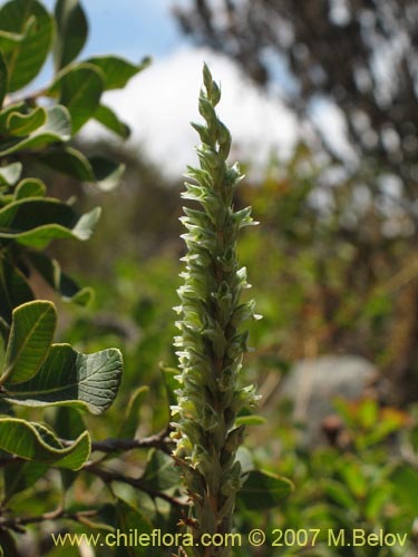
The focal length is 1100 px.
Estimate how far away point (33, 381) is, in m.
0.81
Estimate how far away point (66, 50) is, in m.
1.12
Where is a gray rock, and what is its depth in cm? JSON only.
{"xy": [326, 388], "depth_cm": 311.5}
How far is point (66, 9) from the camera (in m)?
1.12
